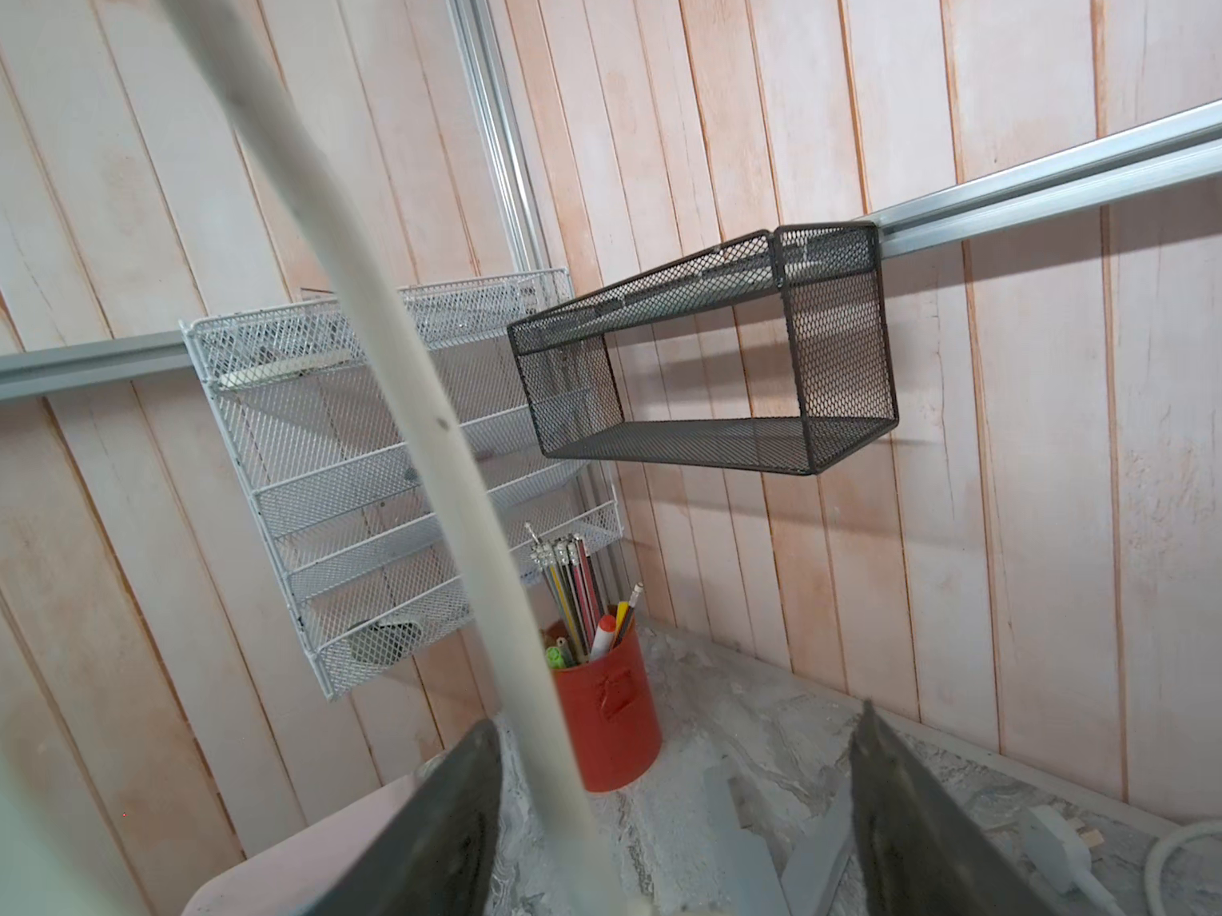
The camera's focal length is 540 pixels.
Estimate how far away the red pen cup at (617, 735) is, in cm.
47.5
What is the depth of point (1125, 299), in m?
0.314
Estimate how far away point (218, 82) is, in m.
0.064
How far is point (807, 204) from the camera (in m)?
0.436
